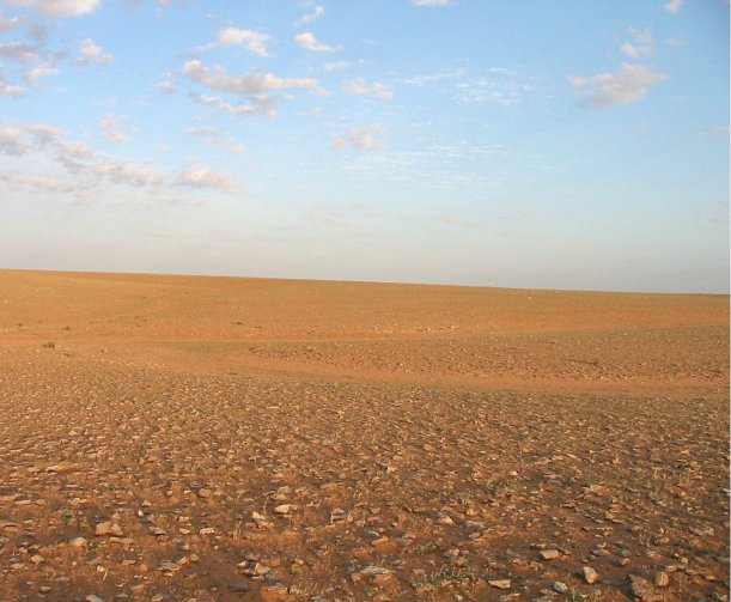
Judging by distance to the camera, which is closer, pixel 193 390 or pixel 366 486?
pixel 366 486

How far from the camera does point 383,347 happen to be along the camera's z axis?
26484 mm

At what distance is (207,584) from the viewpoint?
210 inches

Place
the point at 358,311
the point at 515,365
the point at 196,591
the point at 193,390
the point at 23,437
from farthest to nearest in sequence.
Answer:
the point at 358,311 → the point at 515,365 → the point at 193,390 → the point at 23,437 → the point at 196,591

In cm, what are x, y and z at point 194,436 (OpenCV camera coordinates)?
(-251, 198, 1014)

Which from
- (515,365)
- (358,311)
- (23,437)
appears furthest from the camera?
(358,311)

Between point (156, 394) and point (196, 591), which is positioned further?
point (156, 394)

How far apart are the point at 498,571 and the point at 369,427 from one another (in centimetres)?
551

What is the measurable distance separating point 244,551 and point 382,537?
4.03ft

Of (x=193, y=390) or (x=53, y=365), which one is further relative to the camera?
(x=53, y=365)

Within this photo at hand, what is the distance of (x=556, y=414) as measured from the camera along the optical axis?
12617mm

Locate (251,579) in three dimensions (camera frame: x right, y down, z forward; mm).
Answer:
(-894, 2194, 5441)

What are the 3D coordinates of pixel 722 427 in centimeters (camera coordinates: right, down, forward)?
(585, 208, 1134)

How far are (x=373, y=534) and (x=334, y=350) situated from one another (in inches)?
764

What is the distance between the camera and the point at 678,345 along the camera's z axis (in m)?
27.1

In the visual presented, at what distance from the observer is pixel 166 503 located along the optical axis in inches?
281

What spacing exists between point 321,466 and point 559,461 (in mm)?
3116

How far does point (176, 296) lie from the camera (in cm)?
5319

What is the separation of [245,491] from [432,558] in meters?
2.56

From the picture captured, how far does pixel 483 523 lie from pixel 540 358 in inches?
688

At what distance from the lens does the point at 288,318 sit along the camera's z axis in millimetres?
39812

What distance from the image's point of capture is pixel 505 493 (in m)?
7.61

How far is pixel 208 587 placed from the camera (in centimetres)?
530
